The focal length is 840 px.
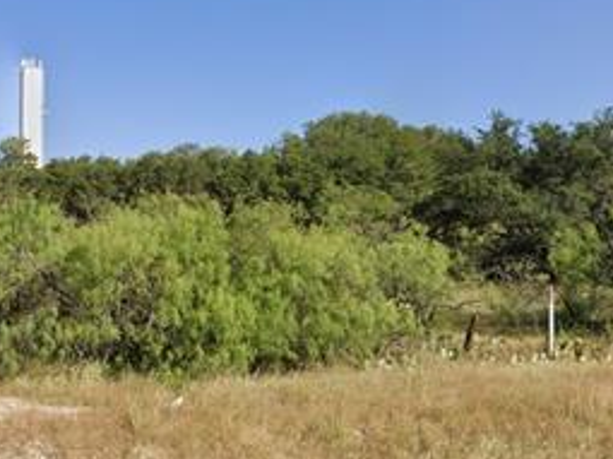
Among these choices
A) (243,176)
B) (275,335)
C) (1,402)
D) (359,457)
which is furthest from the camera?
(243,176)

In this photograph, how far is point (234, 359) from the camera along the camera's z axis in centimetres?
1216

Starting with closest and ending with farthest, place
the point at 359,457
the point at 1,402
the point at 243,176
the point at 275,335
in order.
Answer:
the point at 359,457
the point at 1,402
the point at 275,335
the point at 243,176

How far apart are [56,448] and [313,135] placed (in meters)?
36.7

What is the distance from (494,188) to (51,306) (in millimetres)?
14338

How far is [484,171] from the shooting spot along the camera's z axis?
2544 centimetres

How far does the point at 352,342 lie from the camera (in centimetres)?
1297

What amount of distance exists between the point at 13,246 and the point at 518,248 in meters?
13.7

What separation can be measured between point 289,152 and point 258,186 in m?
3.49

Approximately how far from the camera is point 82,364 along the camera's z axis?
12723 millimetres

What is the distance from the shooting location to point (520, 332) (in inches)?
664

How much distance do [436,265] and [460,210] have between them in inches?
428

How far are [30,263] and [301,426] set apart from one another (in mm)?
6468

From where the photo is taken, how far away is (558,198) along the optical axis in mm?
23320

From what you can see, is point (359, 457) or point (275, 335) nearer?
point (359, 457)

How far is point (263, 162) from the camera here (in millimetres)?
35466

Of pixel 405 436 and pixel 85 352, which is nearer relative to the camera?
pixel 405 436

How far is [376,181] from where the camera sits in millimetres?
31857

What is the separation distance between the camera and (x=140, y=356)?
12.8 m

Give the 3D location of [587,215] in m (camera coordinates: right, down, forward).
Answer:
(8.06, -0.41, 22.45)

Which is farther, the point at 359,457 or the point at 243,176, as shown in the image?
the point at 243,176

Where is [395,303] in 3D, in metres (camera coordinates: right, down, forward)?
(1.63, 1.23, 13.90)

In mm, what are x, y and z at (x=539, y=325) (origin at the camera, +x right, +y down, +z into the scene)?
(5159, 2090, 17463)
